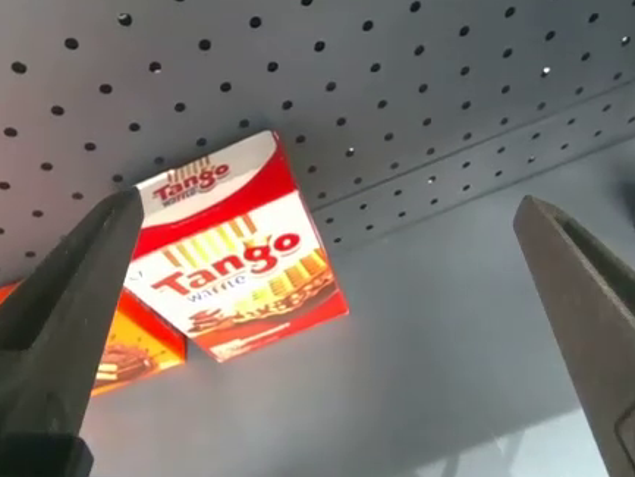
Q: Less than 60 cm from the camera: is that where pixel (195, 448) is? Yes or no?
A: Yes
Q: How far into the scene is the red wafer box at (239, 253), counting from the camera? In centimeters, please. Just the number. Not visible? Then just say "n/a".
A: 24.0
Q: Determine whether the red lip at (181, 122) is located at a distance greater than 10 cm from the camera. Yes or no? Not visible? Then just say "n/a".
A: n/a
